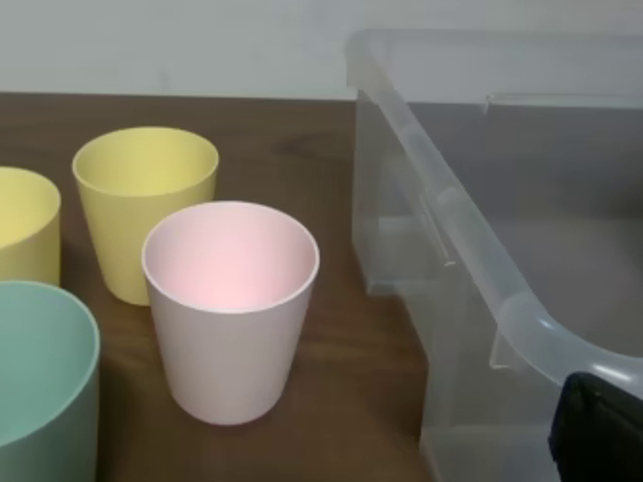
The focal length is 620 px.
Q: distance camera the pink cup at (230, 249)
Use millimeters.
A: Roughly 304 mm from the viewpoint.
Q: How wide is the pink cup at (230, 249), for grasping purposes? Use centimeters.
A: I'd put it at 6.6 cm.
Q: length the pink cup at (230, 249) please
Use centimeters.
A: About 10.0 cm, I think.
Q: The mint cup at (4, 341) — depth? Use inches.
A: That's 10.0 in.
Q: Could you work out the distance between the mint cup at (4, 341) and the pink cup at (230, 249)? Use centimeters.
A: 10.9 cm
